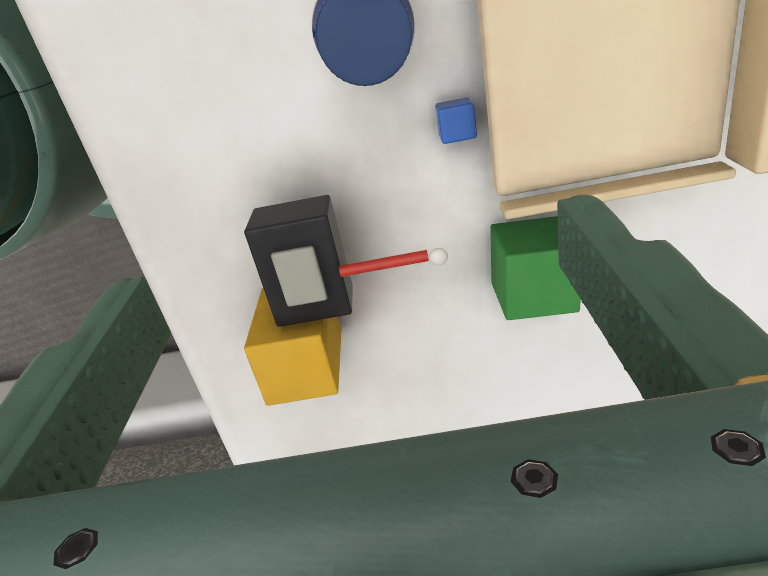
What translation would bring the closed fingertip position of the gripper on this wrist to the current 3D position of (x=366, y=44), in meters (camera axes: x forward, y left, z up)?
(0.102, 0.000, 0.106)

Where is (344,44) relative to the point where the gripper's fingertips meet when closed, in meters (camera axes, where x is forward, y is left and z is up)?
(0.102, 0.010, 0.106)

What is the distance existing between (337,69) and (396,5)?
0.04 meters

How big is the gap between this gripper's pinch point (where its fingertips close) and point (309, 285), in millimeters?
188

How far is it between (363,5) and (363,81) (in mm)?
32

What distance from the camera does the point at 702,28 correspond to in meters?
0.29

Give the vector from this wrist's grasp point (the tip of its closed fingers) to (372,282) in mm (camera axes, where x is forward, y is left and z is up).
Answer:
(259, 0, -1)

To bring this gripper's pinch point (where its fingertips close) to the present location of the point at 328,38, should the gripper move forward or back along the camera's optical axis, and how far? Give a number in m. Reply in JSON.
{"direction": "forward", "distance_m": 0.100}

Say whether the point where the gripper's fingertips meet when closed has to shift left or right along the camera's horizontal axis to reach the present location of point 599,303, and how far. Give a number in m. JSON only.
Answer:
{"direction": "right", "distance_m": 0.056}

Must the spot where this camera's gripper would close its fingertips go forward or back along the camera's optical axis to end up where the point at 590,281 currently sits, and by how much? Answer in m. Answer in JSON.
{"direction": "back", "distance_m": 0.026}

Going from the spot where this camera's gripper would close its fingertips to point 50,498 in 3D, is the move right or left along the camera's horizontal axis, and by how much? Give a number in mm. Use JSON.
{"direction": "left", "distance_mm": 33}

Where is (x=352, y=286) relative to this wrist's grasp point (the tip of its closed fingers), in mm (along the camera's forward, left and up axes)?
(227, 13, -4)

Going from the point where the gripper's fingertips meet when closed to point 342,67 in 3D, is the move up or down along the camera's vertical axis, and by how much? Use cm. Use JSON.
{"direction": "up", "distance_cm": 9.8}

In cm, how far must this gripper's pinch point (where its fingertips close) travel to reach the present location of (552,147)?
20.7

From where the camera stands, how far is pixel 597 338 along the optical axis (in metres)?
0.45

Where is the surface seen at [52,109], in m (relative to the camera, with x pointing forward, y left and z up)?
(0.512, 0.305, 0.164)

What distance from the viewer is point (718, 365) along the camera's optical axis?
84mm

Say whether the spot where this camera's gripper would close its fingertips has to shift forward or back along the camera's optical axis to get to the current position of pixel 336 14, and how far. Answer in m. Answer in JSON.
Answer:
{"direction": "forward", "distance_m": 0.095}

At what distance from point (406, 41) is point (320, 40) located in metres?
0.04

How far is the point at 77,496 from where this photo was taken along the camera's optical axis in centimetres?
6.8
